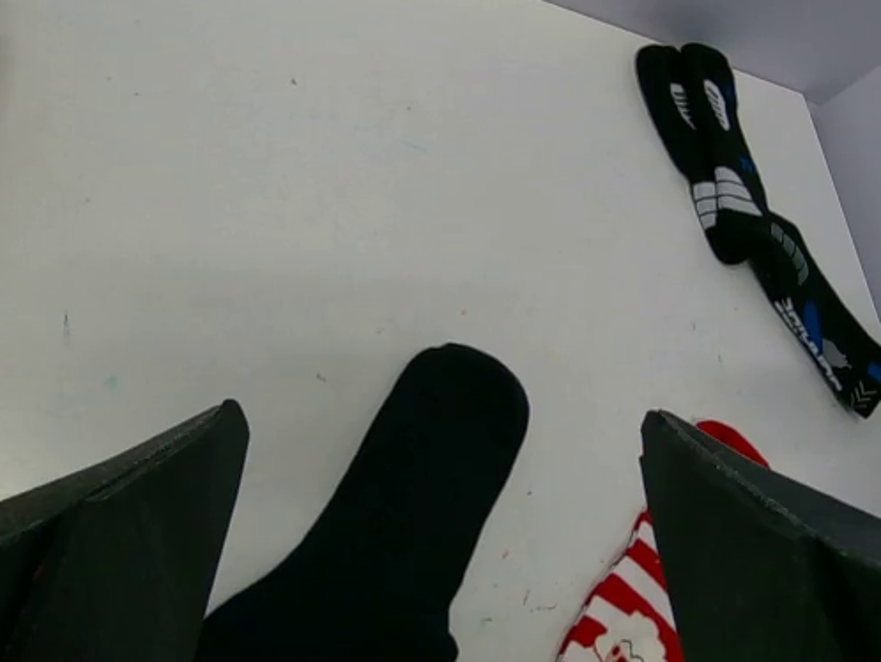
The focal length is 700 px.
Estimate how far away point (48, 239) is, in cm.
33.6
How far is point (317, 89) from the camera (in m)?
0.45
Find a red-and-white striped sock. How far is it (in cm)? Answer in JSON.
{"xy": [634, 652], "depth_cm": 42.0}
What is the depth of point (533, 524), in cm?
42.2
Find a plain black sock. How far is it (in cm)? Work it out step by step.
Pixel: (368, 570)
Edges: (313, 525), (452, 635)
Size in pixels = sqrt((452 - 313)**2 + (635 - 525)**2) = 177 px
Physical size ~ 9.6 cm
Depth = focal length * physical size / size in pixels = 700 * 9.6 / 177 = 38.0 cm
